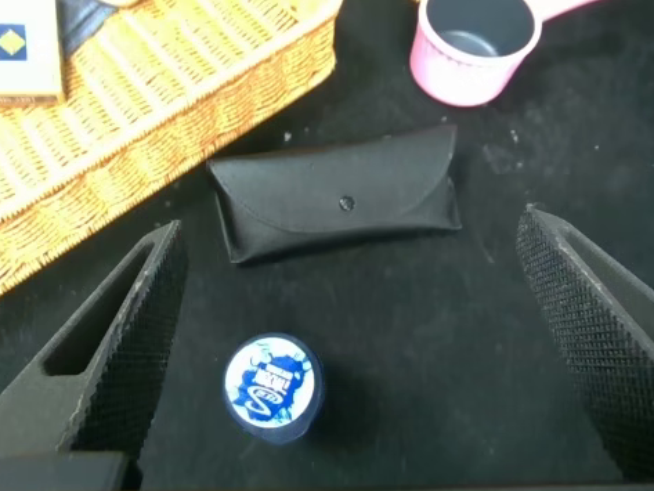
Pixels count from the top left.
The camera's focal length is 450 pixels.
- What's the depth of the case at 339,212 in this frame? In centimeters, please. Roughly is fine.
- 29 cm
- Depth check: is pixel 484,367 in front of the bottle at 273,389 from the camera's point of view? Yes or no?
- no
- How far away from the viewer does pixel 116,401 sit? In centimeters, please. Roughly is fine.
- 8 cm
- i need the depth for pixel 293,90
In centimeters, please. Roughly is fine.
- 35 cm
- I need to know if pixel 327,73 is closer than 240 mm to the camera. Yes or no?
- no
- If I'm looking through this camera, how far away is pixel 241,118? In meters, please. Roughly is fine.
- 0.33 m
